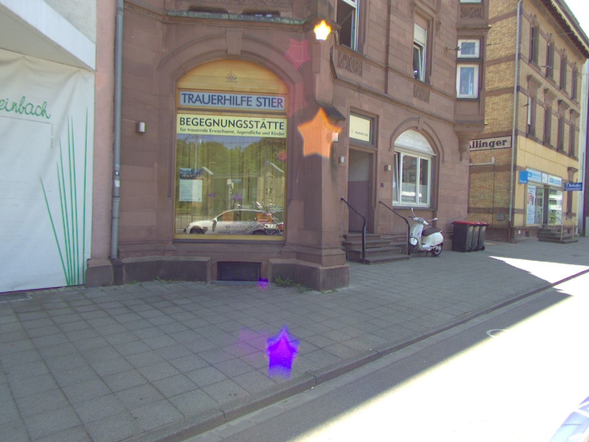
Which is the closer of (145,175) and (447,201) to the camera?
(145,175)

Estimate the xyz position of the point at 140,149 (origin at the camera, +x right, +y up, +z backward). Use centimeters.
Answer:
(-266, 119, -660)

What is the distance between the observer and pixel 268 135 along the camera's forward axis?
7.37 metres

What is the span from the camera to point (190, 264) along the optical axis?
680 cm

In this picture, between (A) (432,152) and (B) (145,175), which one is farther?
(A) (432,152)

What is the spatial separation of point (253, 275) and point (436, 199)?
9260 millimetres

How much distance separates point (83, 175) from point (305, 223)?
12.4 feet

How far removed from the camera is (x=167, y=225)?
6.91 m

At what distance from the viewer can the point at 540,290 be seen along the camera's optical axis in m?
8.35

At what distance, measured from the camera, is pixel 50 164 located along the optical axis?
564cm

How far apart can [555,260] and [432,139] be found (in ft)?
17.6

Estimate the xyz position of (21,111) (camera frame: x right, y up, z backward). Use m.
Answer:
(-3.88, 1.51, -5.34)

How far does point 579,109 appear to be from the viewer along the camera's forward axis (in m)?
27.5

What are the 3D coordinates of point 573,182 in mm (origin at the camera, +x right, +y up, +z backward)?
(17824, 2394, -26354)

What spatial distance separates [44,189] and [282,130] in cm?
411

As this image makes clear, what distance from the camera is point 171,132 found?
22.7 ft

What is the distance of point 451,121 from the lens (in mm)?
14506

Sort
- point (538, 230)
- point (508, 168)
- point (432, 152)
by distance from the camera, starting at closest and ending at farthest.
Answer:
point (432, 152), point (508, 168), point (538, 230)

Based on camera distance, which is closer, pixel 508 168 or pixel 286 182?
pixel 286 182

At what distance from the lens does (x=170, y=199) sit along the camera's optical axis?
6.90m

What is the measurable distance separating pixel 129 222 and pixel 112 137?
4.55 ft

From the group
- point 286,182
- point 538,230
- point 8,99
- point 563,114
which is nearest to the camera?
point 8,99

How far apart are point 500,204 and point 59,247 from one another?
67.5 ft
